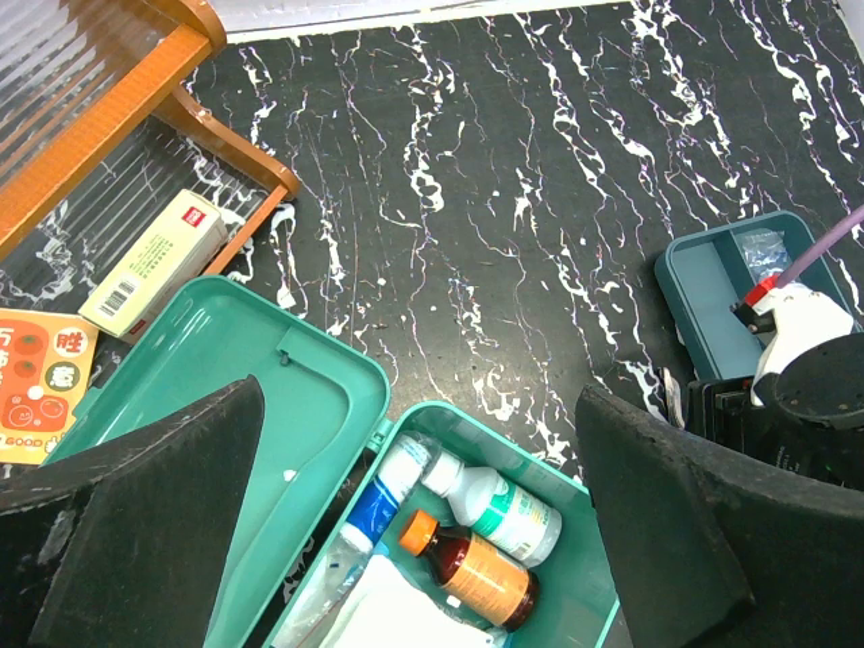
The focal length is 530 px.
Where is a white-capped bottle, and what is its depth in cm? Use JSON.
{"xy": [488, 502], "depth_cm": 36.5}
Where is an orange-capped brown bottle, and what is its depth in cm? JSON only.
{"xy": [469, 567], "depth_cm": 35.2}
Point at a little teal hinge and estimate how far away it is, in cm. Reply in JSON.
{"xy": [382, 432], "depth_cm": 29.9}
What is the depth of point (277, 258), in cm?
43.7
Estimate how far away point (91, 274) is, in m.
0.411
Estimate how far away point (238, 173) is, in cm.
44.9
